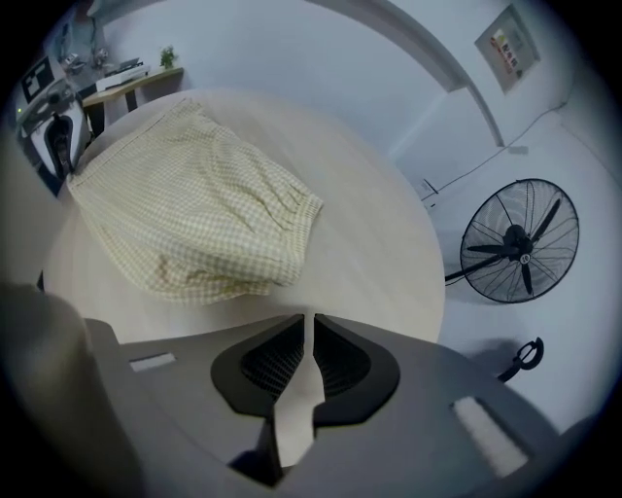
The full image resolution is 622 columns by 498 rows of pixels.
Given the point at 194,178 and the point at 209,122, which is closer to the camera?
the point at 194,178

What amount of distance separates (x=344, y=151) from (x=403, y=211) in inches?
7.82

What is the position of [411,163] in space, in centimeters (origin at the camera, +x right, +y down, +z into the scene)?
(83.3, -67.3, 101.8)

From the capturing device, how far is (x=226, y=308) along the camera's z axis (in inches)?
4.26

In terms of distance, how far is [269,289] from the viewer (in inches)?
5.26

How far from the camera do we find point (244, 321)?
0.11 m

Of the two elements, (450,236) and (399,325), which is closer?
(399,325)

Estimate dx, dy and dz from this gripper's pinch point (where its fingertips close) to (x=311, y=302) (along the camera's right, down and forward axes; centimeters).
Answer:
(0.6, 0.4, 3.3)

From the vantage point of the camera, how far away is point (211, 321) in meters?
0.10

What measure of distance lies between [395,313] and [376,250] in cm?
9.1

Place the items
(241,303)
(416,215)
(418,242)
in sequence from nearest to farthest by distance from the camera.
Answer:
(241,303), (418,242), (416,215)

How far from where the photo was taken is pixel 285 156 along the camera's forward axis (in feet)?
0.73

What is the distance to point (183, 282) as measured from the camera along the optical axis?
0.319 ft

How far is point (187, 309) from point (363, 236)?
0.22 m

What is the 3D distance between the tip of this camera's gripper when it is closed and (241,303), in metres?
0.06

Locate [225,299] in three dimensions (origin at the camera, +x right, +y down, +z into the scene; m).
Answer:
(-0.072, 0.046, 0.108)

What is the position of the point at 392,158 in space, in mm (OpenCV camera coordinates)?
(662, -714, 1042)

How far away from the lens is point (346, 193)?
23.9 centimetres

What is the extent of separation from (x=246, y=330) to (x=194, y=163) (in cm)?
20.1

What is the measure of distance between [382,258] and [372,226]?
55mm

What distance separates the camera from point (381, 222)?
243 mm

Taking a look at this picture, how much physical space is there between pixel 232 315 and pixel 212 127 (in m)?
0.28

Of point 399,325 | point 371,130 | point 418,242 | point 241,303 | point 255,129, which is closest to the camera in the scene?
point 241,303

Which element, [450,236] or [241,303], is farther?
[450,236]

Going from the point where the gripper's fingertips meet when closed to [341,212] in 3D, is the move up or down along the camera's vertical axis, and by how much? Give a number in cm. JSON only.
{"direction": "up", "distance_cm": 9.9}

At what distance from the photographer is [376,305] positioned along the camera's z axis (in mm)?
165

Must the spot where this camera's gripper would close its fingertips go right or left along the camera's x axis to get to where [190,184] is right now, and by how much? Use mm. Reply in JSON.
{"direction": "left", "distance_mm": 128}
